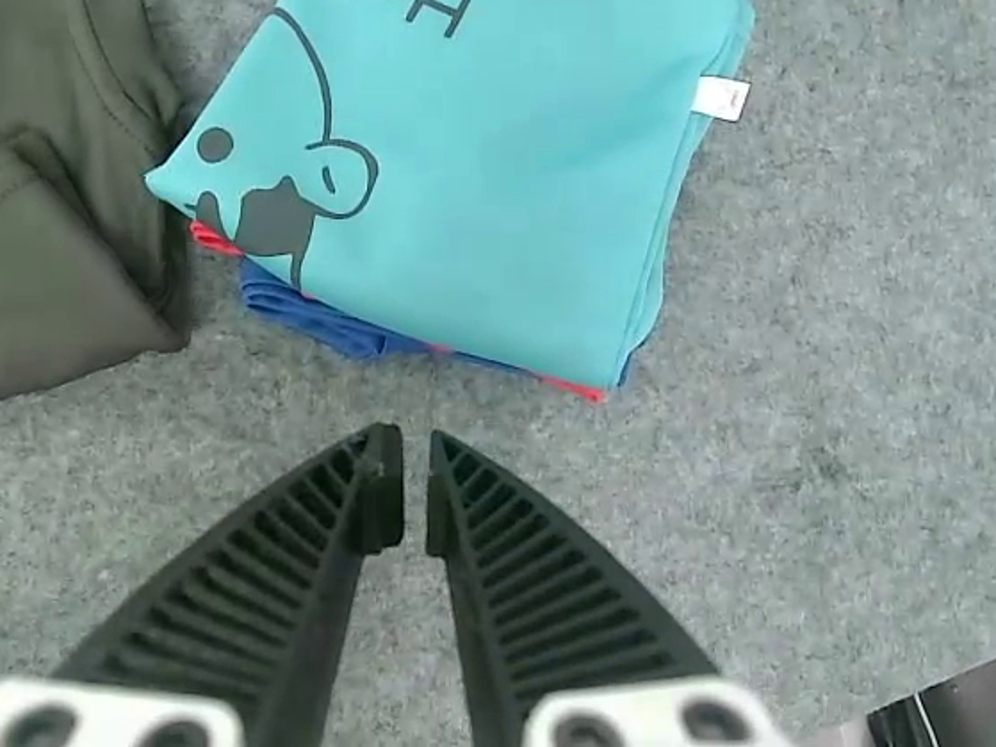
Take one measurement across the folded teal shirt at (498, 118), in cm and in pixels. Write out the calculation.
Real size ≈ 13.4 cm
Edges: (261, 23), (679, 191)
Size in the image = √((679 − 261)² + (191 − 23)²) = 450 px
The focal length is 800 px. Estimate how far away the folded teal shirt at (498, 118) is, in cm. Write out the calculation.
Depth = focal length × real size / size in the image = 800 × 13.4 / 450 = 23.8 cm
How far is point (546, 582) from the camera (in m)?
0.098
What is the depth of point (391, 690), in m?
0.281
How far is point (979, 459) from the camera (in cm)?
34.5
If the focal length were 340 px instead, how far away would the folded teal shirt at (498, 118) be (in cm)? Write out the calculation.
Depth = focal length × real size / size in the image = 340 × 13.4 / 450 = 10.1 cm
